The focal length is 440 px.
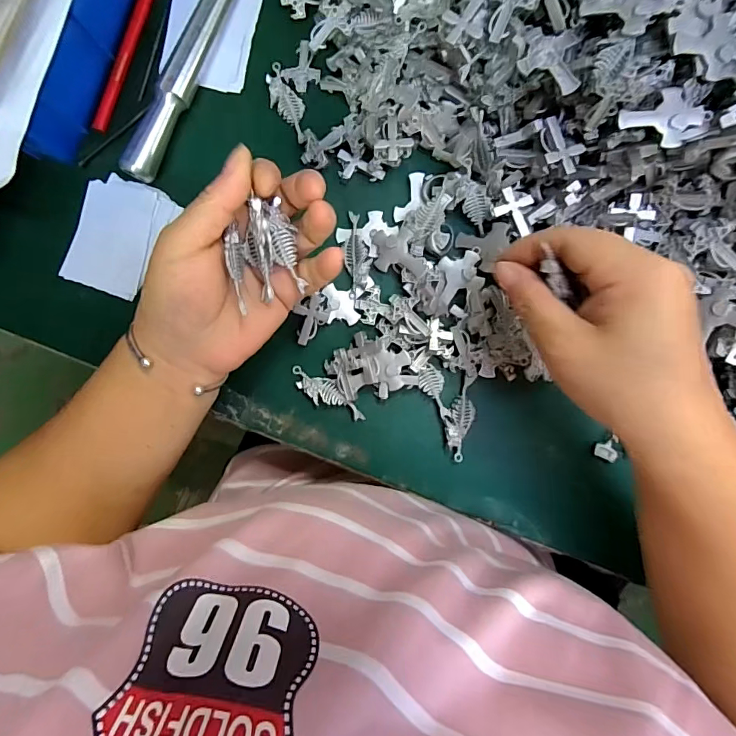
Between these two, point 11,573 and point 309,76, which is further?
point 309,76

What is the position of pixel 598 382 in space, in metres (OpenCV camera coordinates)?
(0.099, 0.004, 0.210)

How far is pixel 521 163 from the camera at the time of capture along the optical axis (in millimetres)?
275

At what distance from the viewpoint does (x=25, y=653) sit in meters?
0.145

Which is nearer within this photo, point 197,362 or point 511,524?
point 197,362

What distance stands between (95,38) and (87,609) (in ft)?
1.063

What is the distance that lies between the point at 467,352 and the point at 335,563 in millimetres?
161

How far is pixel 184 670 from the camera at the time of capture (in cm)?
14.5

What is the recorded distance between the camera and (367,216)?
297 millimetres

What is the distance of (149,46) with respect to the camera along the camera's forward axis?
0.273 metres

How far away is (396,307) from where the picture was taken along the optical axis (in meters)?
0.293

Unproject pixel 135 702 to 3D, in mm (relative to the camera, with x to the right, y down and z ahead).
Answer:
(-69, 96, 135)

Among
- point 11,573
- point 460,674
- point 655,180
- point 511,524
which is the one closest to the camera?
point 11,573

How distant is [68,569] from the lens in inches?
6.55

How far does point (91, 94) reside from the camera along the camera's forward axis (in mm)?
264

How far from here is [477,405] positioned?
0.315 metres

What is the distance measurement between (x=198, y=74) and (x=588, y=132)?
0.251m

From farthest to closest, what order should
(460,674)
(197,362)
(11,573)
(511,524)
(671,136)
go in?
(511,524) > (671,136) > (197,362) > (460,674) > (11,573)

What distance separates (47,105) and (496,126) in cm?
28.4

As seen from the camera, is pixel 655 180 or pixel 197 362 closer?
pixel 197 362

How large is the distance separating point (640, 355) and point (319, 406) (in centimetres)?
18.6

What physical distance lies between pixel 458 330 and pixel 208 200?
0.578 feet

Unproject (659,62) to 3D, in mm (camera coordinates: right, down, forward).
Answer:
(153, -164, 237)
